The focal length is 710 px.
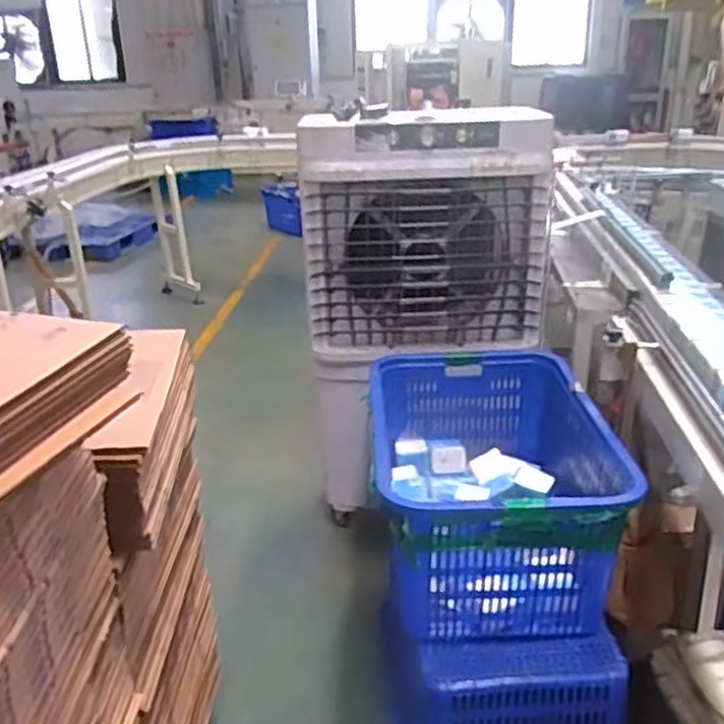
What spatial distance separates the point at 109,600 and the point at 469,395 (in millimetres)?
1162

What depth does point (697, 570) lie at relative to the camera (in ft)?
5.400

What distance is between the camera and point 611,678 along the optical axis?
1360 mm

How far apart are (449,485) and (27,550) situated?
1256 mm

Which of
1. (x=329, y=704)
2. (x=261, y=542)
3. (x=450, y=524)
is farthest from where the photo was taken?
(x=261, y=542)

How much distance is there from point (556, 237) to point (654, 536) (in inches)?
47.84

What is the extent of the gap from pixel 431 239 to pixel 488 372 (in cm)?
40.2

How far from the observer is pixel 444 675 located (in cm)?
138.7

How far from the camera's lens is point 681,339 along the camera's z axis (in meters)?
1.356

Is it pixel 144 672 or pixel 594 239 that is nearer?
pixel 144 672

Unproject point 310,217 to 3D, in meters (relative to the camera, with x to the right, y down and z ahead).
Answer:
(-0.139, -0.392, 1.929)

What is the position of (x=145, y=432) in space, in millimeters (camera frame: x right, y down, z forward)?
(-304, 99, 1003)

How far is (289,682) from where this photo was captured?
1789mm

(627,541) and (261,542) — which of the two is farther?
(261,542)

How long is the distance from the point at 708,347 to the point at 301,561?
1422 millimetres

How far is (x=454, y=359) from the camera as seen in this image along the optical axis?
187.5 cm

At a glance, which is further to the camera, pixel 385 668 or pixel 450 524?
pixel 385 668

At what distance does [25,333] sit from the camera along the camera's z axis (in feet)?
2.647

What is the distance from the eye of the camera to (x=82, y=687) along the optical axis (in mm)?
853

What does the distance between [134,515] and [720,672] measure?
4.113 ft

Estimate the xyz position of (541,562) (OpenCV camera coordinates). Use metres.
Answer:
(0.337, 0.377, 1.339)

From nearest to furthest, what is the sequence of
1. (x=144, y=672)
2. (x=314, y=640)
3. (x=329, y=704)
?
1. (x=144, y=672)
2. (x=329, y=704)
3. (x=314, y=640)

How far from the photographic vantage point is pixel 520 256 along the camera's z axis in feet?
6.464
